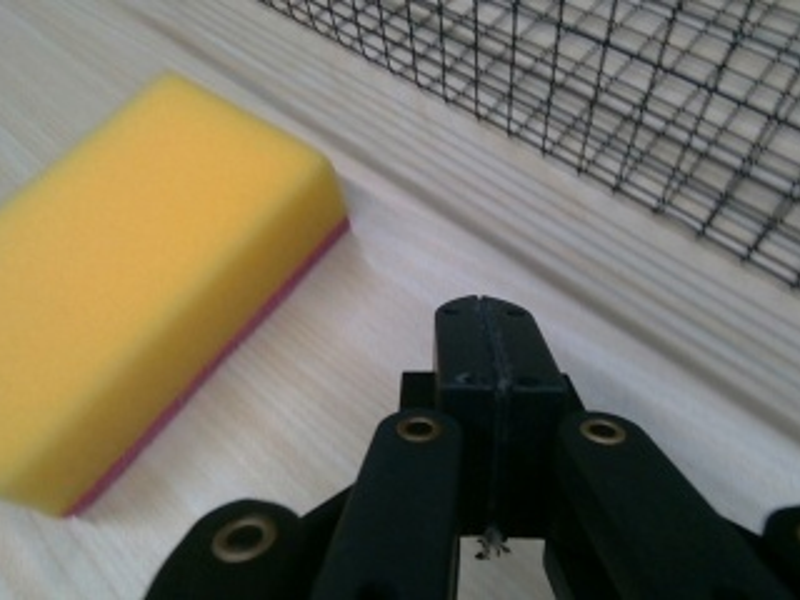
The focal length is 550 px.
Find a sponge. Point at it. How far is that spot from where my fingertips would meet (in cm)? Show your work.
Where the fingertips would meet: at (467, 331), depth ≈ 11.2 cm
Sponge: at (73, 316), depth ≈ 13.2 cm
Ahead = object depth - fingertip depth = 13.2 - 11.2 = 2.0 cm
Right of the fingertips ≈ -9.4 cm
Down from the fingertips ≈ -0.2 cm
Straight-line distance = √(ahead² + right² + down²) = √(2.0² + (-9.4)² + (-0.2)²) = 9.6 cm
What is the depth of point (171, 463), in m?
0.143
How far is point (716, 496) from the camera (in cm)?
12.5
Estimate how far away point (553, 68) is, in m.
0.188
